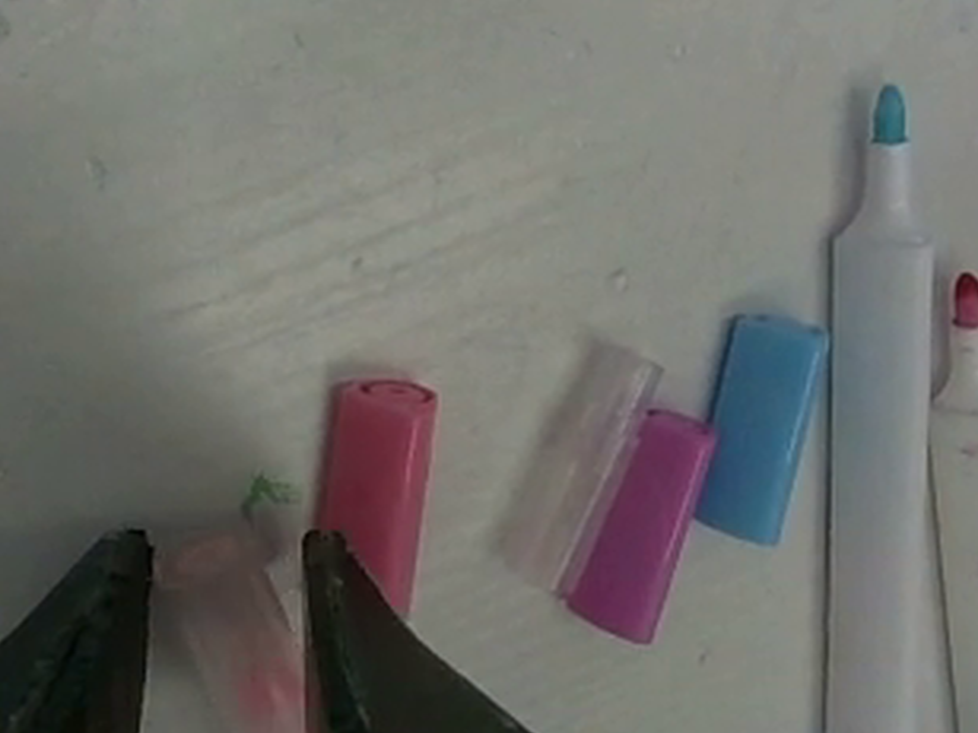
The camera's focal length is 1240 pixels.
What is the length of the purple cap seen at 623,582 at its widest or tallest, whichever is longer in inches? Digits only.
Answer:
1.2
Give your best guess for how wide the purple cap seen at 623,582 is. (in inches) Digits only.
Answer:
0.4
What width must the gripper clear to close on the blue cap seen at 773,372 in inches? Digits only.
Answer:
0.5
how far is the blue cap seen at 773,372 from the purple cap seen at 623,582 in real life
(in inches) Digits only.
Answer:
1.4
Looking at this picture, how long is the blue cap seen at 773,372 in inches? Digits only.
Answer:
1.2
